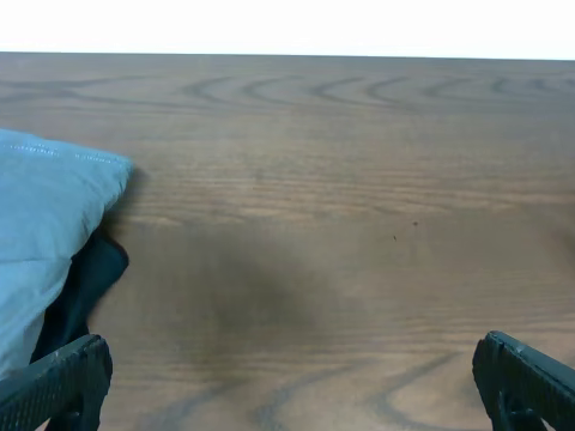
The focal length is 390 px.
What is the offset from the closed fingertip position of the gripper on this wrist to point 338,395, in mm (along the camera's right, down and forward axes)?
(48, 139, 276)

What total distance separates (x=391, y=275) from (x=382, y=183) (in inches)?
5.47

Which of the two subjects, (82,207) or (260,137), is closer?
(82,207)

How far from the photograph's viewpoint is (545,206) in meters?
0.532

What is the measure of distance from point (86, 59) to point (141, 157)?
242mm

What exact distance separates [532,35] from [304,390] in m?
0.746

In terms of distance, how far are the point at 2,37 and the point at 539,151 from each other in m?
0.849

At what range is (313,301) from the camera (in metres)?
0.424

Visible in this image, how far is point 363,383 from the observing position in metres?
0.379

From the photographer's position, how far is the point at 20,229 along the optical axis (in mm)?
312

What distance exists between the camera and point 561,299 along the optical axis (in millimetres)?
451

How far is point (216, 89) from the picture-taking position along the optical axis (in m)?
0.609

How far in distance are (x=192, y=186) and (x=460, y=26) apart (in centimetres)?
54.7

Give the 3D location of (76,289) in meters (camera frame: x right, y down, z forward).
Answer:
(-0.194, 0.067, 0.357)

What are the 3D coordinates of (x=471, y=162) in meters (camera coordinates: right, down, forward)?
(0.272, -0.079, 0.568)

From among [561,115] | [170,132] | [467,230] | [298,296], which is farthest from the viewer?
[561,115]

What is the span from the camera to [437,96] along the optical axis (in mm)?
649

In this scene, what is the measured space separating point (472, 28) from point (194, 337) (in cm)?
68.4

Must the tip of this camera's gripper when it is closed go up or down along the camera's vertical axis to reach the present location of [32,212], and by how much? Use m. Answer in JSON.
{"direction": "up", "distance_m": 0.036}

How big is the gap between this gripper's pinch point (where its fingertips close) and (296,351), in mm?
314

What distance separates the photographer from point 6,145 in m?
0.389

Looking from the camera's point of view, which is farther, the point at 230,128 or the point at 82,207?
the point at 230,128

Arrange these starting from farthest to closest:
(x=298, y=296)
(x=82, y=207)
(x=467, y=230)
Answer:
(x=467, y=230), (x=298, y=296), (x=82, y=207)

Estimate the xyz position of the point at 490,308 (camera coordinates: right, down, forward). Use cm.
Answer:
(23.1, 10.6, 43.7)

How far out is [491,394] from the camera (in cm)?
8.8

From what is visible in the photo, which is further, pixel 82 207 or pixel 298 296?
pixel 298 296

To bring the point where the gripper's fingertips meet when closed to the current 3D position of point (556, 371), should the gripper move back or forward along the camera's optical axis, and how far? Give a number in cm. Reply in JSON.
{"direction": "back", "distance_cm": 2.6}
